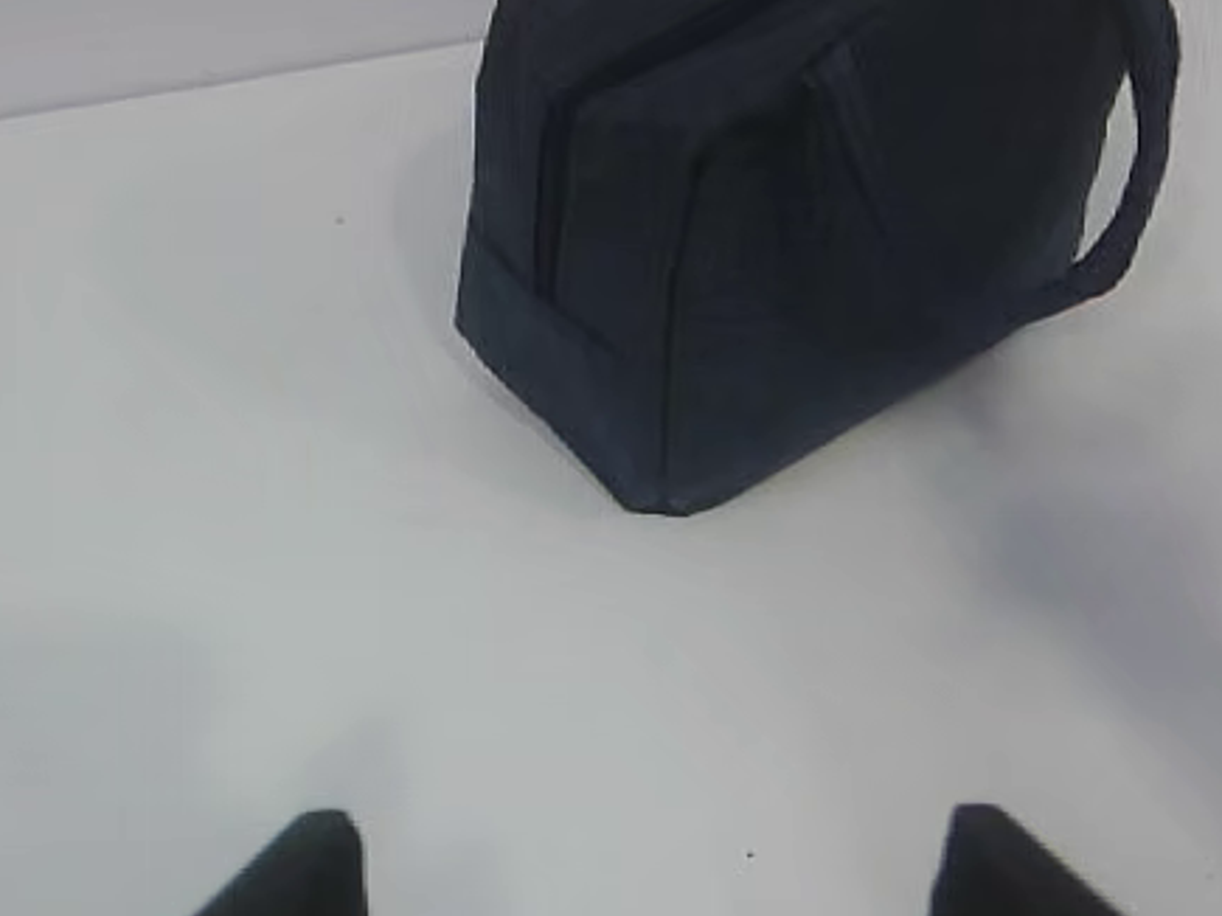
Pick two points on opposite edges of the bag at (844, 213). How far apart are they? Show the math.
Actual size ≈ 22.7 cm
Edges: (470, 213), (1150, 213)
Size in pixels = 1150 - 470 = 680 px
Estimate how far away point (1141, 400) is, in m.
0.55
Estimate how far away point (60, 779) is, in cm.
45.4
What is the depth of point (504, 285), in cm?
48.2
